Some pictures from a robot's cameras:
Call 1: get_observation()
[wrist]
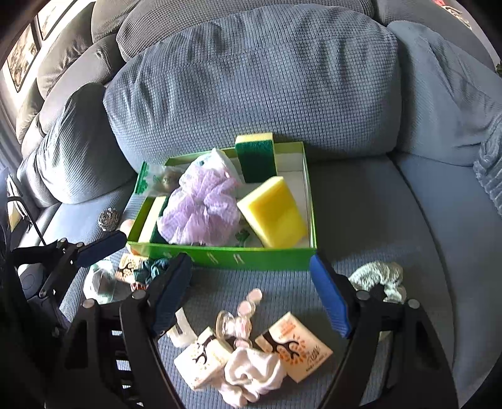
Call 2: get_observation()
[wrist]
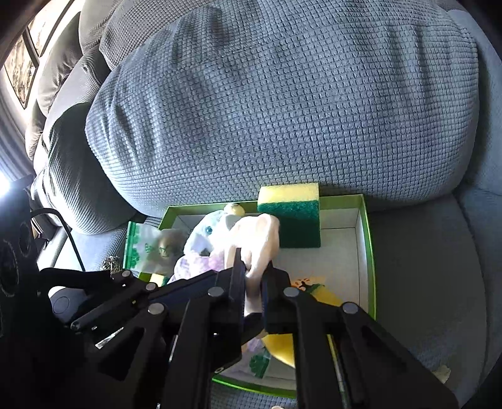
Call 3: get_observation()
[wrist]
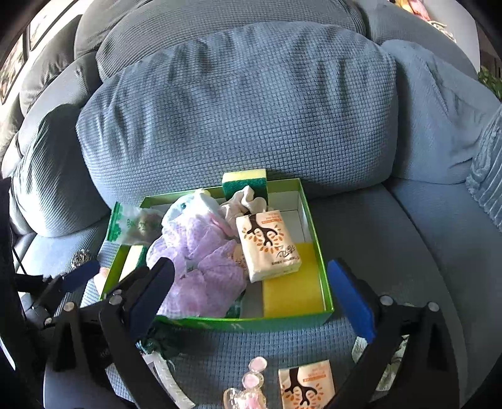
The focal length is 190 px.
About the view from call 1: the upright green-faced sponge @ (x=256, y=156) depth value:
0.319 m.
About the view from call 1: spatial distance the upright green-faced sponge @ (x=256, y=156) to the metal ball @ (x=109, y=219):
0.373 m.
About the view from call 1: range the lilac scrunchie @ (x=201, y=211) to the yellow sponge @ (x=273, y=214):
0.094 m.
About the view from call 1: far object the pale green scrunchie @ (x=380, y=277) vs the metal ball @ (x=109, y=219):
The metal ball.
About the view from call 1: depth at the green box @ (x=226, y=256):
0.229 m.
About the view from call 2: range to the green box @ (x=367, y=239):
0.164 m.
